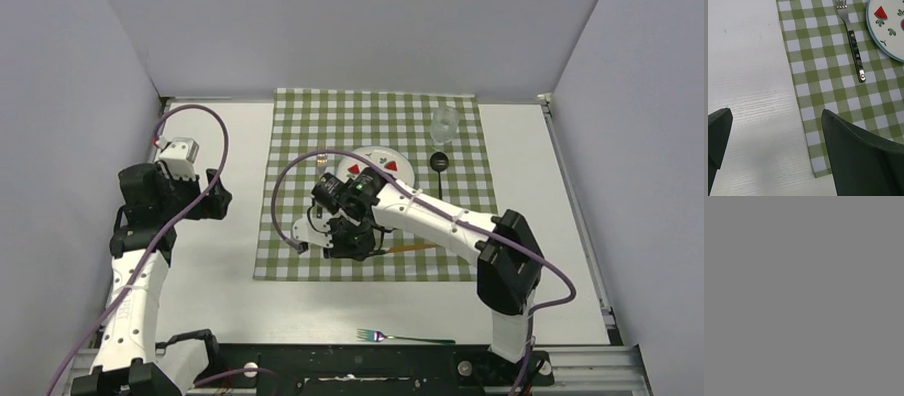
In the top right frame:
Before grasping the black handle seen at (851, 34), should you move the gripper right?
yes
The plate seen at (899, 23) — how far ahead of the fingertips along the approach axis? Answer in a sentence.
Counting only the direction the gripper points, the plate seen at (899, 23) is ahead of the jaw tips by 29.4 cm.
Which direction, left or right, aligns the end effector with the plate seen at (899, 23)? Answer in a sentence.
To reach the plate seen at (899, 23), the hand has to go right.
